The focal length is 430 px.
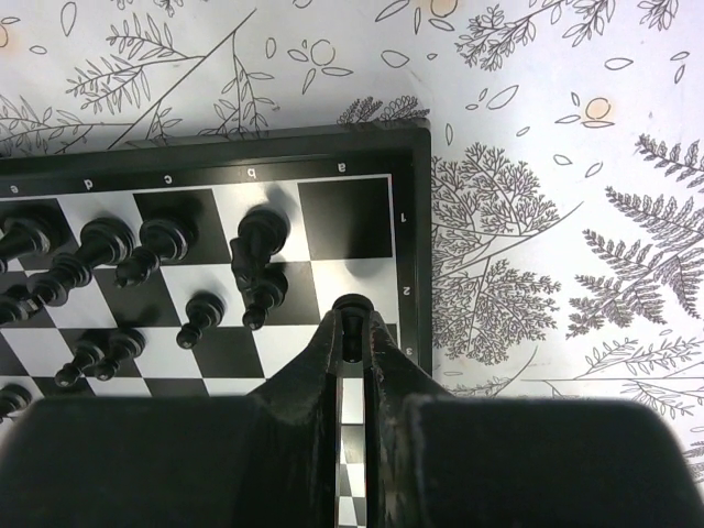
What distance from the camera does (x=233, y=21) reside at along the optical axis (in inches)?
5.52

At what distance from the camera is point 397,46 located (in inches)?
5.49

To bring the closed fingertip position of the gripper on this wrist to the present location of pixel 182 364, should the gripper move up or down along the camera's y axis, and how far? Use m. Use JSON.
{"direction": "down", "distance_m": 0.026}

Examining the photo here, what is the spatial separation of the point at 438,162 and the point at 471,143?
1.3 cm

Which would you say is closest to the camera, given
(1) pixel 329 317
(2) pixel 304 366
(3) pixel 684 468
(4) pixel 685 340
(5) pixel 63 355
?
(3) pixel 684 468

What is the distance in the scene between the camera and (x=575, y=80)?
5.49 inches

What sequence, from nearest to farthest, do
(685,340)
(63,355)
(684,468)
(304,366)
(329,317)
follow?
(684,468) < (304,366) < (329,317) < (685,340) < (63,355)

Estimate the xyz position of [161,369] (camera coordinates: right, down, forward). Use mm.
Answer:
(-94, 48, 206)

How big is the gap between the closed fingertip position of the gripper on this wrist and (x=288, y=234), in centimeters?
4.1

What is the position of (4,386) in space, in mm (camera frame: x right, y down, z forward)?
(-186, 63, 226)

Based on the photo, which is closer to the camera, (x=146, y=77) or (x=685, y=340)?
(x=146, y=77)

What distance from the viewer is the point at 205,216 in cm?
16.0

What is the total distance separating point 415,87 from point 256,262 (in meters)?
0.080

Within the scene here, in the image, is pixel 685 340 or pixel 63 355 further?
pixel 63 355

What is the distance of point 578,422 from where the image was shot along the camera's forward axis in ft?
0.106

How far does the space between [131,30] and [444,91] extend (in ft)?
0.356

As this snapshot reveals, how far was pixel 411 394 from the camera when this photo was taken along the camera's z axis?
0.080 m

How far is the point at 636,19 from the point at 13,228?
0.737 ft

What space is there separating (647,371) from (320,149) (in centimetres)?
18.1

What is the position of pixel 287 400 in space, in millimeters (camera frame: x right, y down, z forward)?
(-12, 23, 76)

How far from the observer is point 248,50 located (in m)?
0.144

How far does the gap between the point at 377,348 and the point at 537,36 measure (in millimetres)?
109

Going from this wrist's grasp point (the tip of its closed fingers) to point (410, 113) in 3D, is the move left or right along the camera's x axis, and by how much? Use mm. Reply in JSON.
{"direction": "right", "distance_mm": 21}

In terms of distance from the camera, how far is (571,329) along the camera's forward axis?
0.191 metres

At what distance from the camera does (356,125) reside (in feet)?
0.492

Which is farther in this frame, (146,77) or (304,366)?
(146,77)

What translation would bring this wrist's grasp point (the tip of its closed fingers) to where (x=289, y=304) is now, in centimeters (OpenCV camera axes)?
(-2.6, -0.5, 2.9)
